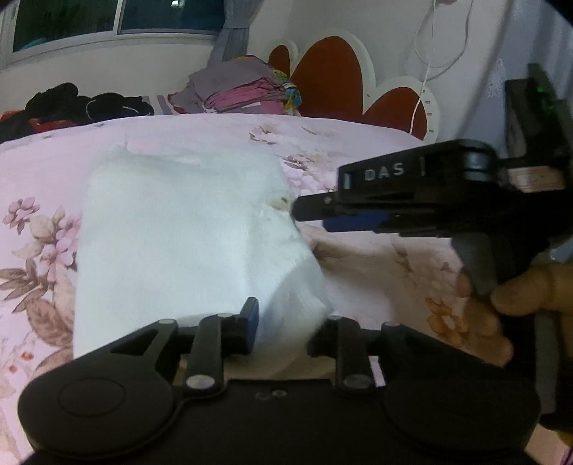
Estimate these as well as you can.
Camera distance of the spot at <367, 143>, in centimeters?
~57.7 cm
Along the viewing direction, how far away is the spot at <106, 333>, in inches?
~5.0 in
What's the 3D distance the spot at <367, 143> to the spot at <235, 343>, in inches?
~23.4 in
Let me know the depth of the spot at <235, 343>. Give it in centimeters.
~10.0 cm
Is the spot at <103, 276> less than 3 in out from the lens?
no
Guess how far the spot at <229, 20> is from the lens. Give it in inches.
~52.2 in
